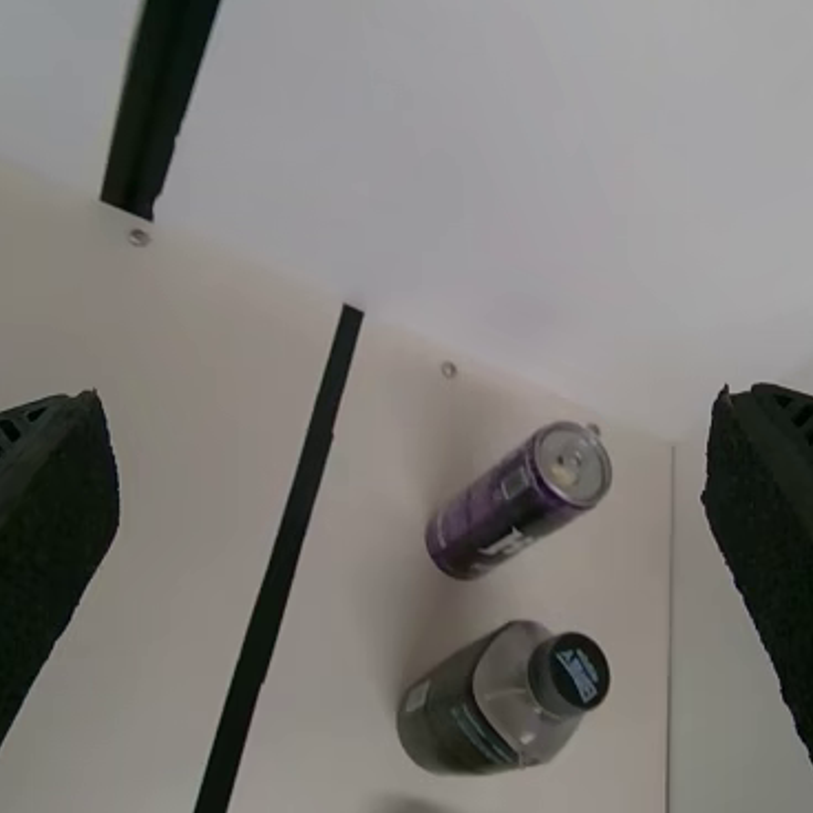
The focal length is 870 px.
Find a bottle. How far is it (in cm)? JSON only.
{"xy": [504, 701], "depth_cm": 45.3}
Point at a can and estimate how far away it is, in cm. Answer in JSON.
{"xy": [553, 478], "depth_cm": 51.4}
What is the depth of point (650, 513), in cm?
73.6
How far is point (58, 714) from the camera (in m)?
0.465
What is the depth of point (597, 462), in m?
0.533
